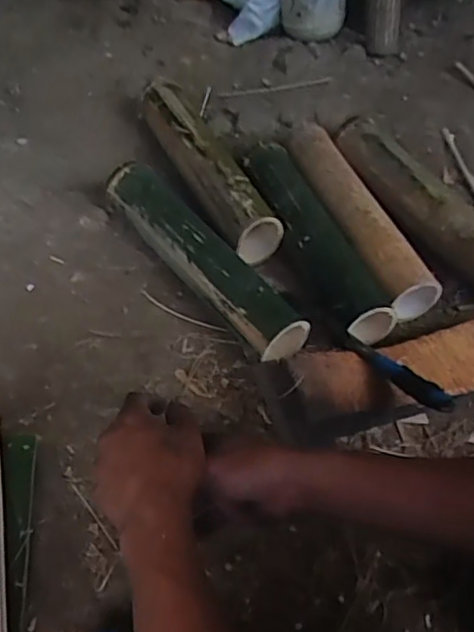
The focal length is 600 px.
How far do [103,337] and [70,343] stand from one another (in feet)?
0.175

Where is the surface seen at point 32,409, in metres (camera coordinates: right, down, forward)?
(-0.297, 0.136, 0.853)

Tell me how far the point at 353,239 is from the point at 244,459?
722 millimetres

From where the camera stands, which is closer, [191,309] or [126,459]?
[126,459]

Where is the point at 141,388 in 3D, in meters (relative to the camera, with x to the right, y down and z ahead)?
(-0.149, 0.114, 0.926)

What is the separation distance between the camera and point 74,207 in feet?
3.852

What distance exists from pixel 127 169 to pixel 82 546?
2.229ft

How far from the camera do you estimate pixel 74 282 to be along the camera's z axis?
3.426 feet

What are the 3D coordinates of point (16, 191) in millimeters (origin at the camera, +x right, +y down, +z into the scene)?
(-426, -238, 1170)

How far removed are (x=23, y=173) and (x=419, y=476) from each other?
41.07 inches

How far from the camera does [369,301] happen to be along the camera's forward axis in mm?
975

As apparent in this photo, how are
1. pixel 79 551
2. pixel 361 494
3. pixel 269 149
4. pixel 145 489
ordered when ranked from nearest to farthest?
pixel 145 489, pixel 361 494, pixel 79 551, pixel 269 149

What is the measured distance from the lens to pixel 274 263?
44.79 inches

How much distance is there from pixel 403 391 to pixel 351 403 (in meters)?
0.076

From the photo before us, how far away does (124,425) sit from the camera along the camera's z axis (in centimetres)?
42.7

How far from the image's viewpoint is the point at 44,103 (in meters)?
1.377

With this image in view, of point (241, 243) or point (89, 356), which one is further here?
point (241, 243)

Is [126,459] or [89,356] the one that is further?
[89,356]

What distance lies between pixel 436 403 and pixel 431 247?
0.466 metres

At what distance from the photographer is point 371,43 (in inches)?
65.67

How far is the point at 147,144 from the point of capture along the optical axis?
4.286 ft

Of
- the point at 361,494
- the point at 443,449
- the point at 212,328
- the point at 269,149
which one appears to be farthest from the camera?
the point at 269,149

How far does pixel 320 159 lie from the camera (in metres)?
1.206
